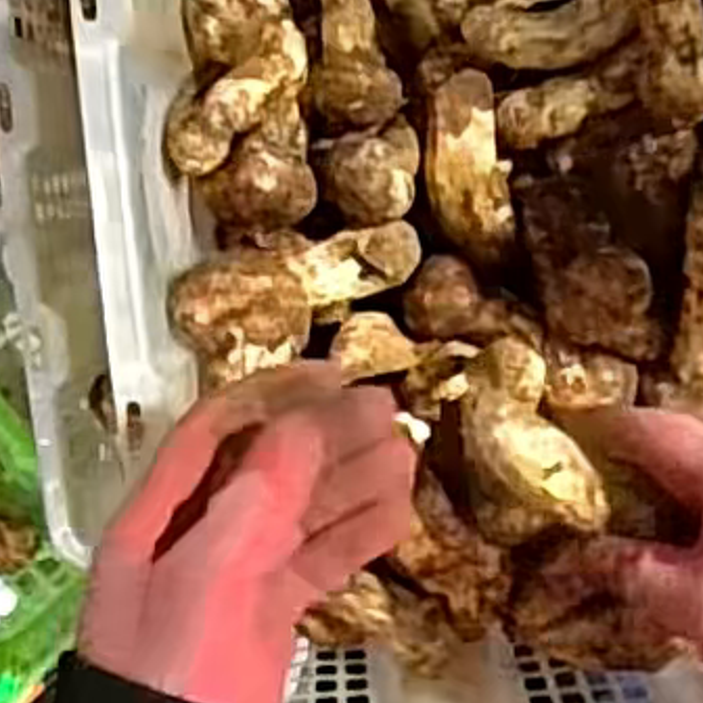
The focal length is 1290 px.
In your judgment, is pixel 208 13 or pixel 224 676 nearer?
pixel 224 676

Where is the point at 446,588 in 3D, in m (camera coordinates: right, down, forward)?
(0.042, 0.104, 0.565)

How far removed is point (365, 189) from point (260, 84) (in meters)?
0.059

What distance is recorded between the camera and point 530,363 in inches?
20.37

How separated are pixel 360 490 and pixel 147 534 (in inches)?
2.86

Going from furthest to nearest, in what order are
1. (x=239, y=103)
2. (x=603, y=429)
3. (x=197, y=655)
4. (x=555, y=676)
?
(x=555, y=676), (x=239, y=103), (x=603, y=429), (x=197, y=655)

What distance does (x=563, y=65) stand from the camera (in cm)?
53.0

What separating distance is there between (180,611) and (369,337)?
8.57 inches

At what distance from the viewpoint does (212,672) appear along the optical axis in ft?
1.159

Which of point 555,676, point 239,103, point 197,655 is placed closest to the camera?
point 197,655

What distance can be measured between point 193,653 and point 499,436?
0.165 metres

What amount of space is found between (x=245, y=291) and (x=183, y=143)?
7.2 cm

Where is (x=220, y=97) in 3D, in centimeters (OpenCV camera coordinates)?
(-5.2, -10.1, 51.8)

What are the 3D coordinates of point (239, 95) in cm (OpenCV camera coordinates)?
(-4.4, -10.2, 51.9)

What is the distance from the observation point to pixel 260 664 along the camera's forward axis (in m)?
0.386

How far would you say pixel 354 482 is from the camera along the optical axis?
0.415 meters

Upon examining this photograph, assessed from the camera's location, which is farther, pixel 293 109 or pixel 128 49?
pixel 293 109

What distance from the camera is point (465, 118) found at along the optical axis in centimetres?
53.9

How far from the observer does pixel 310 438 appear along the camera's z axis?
0.373 m

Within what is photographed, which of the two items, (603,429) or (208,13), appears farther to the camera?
(208,13)

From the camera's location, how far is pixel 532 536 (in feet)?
1.823

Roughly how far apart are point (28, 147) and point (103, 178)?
7.07 inches

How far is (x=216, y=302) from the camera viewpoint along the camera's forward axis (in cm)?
51.6
